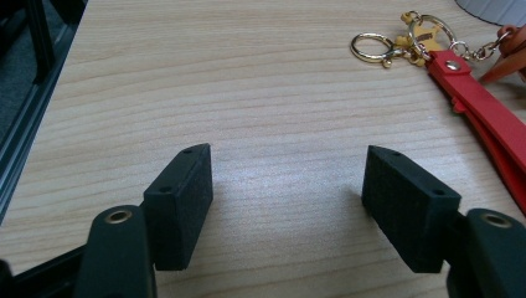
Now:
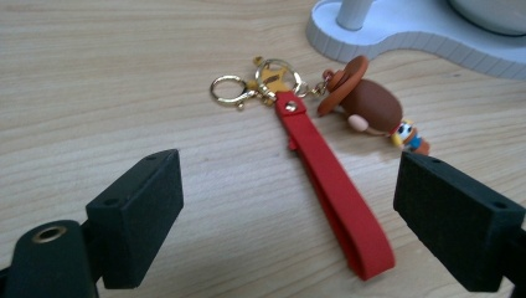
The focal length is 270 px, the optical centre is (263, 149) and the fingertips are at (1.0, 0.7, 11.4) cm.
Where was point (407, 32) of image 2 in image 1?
out of view
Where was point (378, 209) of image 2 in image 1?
out of view
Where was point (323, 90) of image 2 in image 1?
[490, 52]
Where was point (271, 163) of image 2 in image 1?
[428, 126]
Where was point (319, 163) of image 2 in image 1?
[504, 131]
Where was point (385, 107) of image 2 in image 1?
out of view
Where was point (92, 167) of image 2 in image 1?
[234, 109]
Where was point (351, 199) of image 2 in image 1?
out of view
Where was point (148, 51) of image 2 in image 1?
[281, 7]
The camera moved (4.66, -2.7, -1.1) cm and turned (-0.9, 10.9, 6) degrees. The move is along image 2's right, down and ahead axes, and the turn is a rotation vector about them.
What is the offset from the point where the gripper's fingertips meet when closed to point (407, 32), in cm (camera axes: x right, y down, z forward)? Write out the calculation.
Match in image 1: out of view, so can't triangulate
Depth ≈ 20.0 cm
Right of the camera = (x − centre x) × depth ÷ focal length = (407 − 263) × 20.0 ÷ 270 = 10.7 cm
Down from the camera = (y − centre y) × depth ÷ focal length = (32 − 149) × 20.0 ÷ 270 = -8.7 cm
From the fingertips = (right, down, depth) − fingertips = (10.7, -8.7, 20.0) − (1.0, 0.7, 11.4) = (9.7, -9.4, 8.6) cm
Is that point where the fingertips would close? no
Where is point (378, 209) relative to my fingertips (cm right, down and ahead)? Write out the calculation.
Match in image 1: out of view, so can't triangulate
Depth ≈ 14.1 cm
Right of the camera = (x − centre x) × depth ÷ focal length = (378 − 263) × 14.1 ÷ 270 = 6.0 cm
Down from the camera = (y − centre y) × depth ÷ focal length = (209 − 149) × 14.1 ÷ 270 = 3.1 cm
From the fingertips = (right, down, depth) − fingertips = (6.0, 3.1, 14.1) − (1.0, 0.7, 11.4) = (5.0, 2.4, 2.7) cm
Is that point where the fingertips would close? no
